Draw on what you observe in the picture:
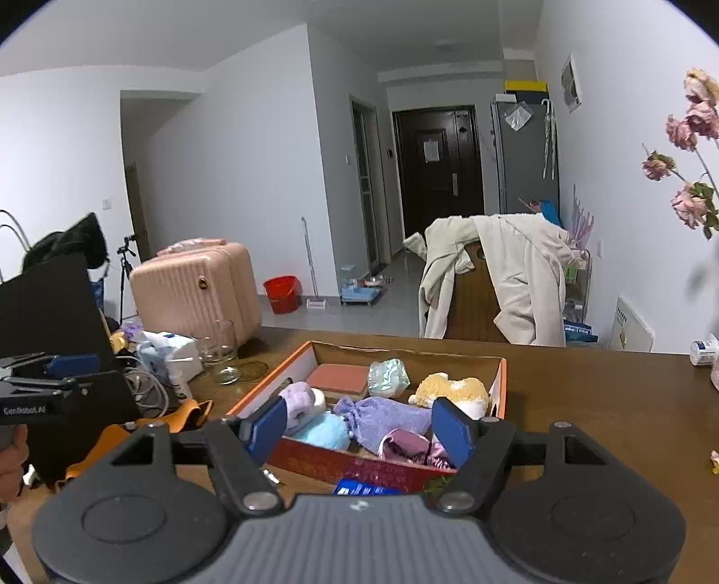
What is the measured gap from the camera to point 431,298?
3.742ft

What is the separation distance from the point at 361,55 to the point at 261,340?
3.864m

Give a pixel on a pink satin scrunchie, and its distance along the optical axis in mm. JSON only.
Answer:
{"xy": [411, 444], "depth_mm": 339}

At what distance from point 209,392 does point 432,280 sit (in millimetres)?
809

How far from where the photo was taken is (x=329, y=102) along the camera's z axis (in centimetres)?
257.0

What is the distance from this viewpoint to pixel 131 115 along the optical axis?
109.45 inches

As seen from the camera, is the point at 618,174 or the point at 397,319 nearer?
the point at 618,174

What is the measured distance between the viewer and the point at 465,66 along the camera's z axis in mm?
3198

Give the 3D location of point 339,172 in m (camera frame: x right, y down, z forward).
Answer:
(-0.202, -1.415, 2.892)

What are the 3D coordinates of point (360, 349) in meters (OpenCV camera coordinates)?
(-0.002, 0.041, 0.545)

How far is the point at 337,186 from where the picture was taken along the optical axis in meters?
2.885

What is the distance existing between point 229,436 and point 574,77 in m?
2.277

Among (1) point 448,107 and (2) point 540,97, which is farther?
(1) point 448,107

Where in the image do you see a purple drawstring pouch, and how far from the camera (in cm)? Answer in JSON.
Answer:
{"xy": [385, 415], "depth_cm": 42.3}

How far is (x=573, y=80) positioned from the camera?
1.273 m

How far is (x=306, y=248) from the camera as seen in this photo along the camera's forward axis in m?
2.953

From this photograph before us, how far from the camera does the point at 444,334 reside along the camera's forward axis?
1184mm

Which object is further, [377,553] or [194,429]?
[194,429]

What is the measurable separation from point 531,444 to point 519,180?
118.03 inches
